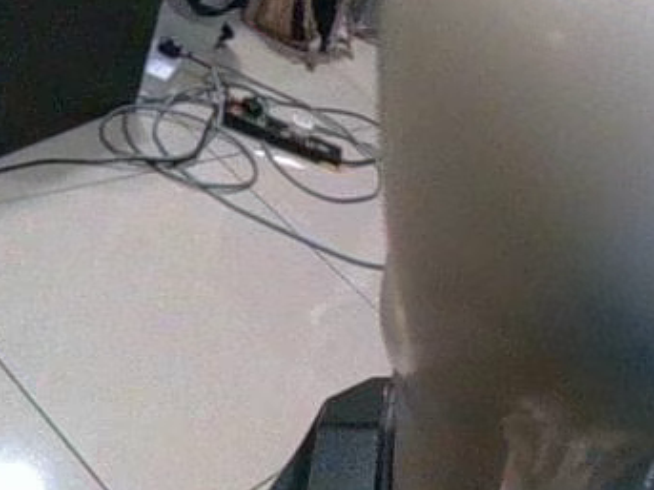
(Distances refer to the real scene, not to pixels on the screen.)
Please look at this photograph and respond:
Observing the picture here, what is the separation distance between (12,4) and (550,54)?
3.373ft

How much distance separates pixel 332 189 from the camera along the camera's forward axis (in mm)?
1360

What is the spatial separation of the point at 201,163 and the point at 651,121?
1241mm

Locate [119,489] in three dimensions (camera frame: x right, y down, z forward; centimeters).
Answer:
(-21.6, 25.5, 81.0)

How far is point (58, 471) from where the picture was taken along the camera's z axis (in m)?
0.803

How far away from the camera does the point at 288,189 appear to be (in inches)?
51.53

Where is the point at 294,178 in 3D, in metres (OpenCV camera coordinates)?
(-0.052, -0.110, 1.340)

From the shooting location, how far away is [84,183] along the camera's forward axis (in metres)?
1.131

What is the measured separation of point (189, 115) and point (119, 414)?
63.0cm

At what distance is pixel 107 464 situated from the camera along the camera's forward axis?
82.6 centimetres

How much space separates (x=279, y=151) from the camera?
1382 mm

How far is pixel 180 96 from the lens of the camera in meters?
1.377

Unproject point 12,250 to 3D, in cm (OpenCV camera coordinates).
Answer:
(-38.1, 1.0, 98.9)

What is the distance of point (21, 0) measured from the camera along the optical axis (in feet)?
3.231

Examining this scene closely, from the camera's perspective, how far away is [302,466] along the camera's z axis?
0.070m
